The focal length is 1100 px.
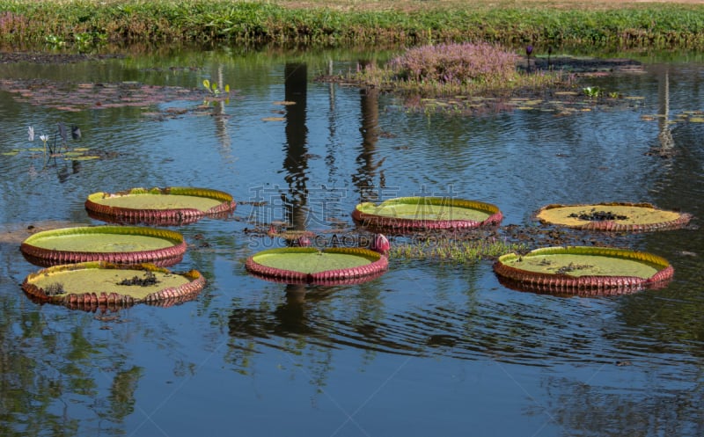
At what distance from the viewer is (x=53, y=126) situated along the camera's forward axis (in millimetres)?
19188

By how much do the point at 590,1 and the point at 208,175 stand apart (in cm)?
3669

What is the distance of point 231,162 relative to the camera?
53.6 feet

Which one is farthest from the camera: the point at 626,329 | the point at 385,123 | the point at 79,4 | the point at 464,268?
the point at 79,4

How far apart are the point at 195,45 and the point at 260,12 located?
377cm

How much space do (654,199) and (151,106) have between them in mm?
11314

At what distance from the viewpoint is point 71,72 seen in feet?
90.9

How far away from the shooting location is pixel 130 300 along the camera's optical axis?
9.70 meters

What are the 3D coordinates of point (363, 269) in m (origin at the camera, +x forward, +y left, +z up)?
(10.55, -0.11, -0.49)

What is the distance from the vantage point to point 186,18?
126 feet

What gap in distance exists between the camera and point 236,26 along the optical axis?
124ft

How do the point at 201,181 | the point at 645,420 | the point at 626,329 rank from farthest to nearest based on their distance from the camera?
1. the point at 201,181
2. the point at 626,329
3. the point at 645,420

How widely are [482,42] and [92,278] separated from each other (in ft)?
82.5

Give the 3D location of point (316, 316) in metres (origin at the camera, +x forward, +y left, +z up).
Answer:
(9.47, 0.31, -0.84)

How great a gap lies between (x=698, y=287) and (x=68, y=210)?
7.38m

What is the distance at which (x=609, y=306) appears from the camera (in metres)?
9.72

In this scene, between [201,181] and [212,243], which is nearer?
[212,243]

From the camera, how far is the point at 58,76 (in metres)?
26.9

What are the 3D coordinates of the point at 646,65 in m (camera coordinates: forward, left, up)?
(29.98, -8.05, 4.19)

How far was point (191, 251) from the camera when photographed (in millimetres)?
11523

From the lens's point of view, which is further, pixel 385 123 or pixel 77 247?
pixel 385 123

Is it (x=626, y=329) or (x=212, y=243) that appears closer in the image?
(x=626, y=329)

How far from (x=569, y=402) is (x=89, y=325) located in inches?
160
